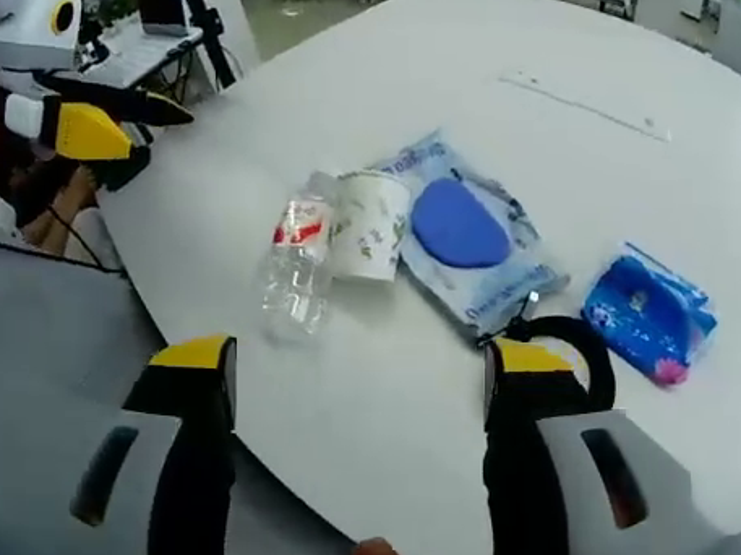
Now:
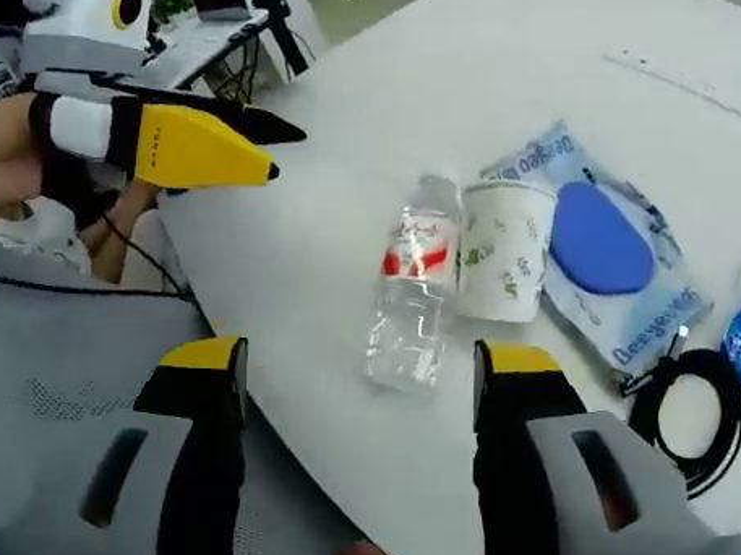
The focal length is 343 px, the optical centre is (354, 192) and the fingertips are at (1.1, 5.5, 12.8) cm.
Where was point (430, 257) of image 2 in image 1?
[306, 229]
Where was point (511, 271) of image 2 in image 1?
[365, 238]
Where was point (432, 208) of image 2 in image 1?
[314, 195]
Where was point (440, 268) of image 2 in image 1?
[314, 238]
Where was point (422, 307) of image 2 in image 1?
[301, 267]
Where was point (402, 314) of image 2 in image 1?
[287, 273]
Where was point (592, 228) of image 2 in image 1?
[454, 215]
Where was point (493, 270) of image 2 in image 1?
[352, 238]
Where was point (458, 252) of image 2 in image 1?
[330, 227]
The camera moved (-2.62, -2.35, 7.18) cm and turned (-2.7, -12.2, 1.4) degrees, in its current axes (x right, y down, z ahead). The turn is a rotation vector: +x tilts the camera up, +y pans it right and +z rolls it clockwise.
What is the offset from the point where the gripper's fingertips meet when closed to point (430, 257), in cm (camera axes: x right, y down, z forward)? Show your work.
In image 1: (306, 229)
Lens distortion: small
With the camera's turn undone = (306, 229) rotated by (2.7, 12.2, -1.4) degrees = (380, 213)
Disparity in x = 380 − 430 = -50 px
Pixels from centre = 380 − 354 = 26 px
Depth = (focal length × move right − pixels from centre × move ahead) ÷ disparity = (343 × (-2.62) − 26 × 7.18) ÷ (-50) = (-898.66 − 186.68) ÷ (-50) = -1085.34 ÷ (-50) = 21.7 cm
Right of the camera ≈ 5.0 cm
Down from the camera ≈ 4.3 cm
Offset = (right, down, depth) − fingertips = (5.0, 4.3, 21.7) − (1.1, 5.5, 12.8) = (3.9, -1.2, 8.9) cm
Between the fingers? no
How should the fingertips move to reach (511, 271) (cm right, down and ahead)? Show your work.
In image 1: (365, 238)
Lens distortion: too large to triangulate
Depth ≈ 17.7 cm
Right of the camera ≈ 8.9 cm
Down from the camera ≈ 4.5 cm
Offset = (right, down, depth) − fingertips = (8.9, 4.5, 17.7) − (1.1, 5.5, 12.8) = (7.8, -1.0, 4.9) cm
Between the fingers? no
